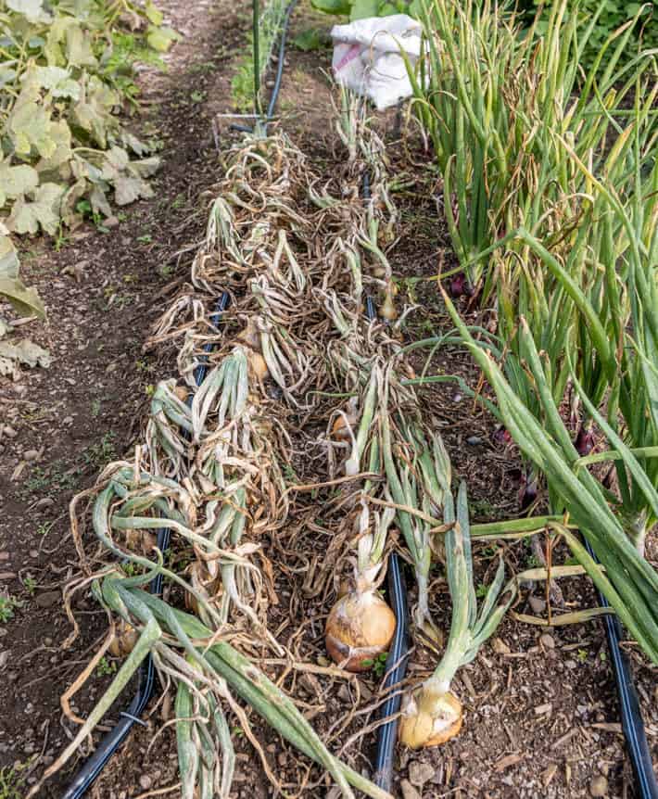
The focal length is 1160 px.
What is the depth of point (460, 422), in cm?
200.9
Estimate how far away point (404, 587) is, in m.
1.69
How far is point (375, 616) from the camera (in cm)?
162.5
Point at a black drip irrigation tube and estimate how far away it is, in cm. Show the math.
Location: (396, 645)
Endpoints: (363, 177), (391, 784)
Size in pixels = sqrt((391 - 363)^2 + (784 - 177)^2) = 608 px
Physical size: about 83.7 cm
Distance = focal length * physical size / size in pixels = 1160 * 83.7 / 608 = 159.7 cm
